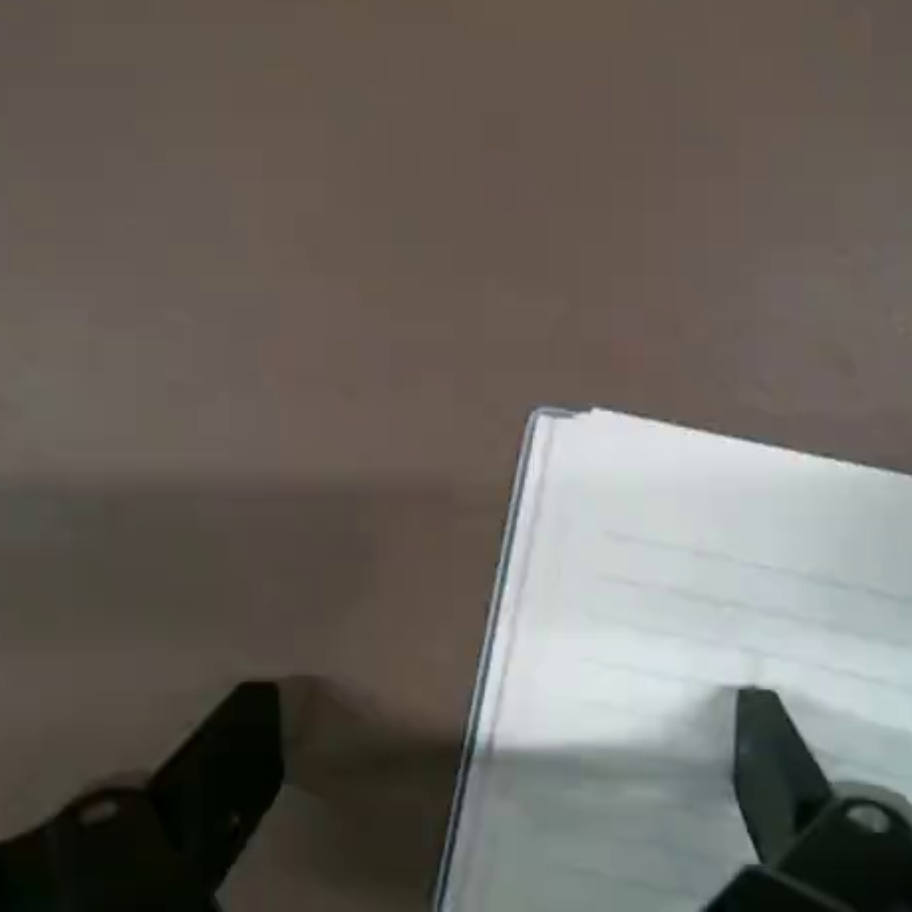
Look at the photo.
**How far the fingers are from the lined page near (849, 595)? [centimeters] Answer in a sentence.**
The separation between the fingertips and the lined page near (849, 595) measures 6.9 cm.

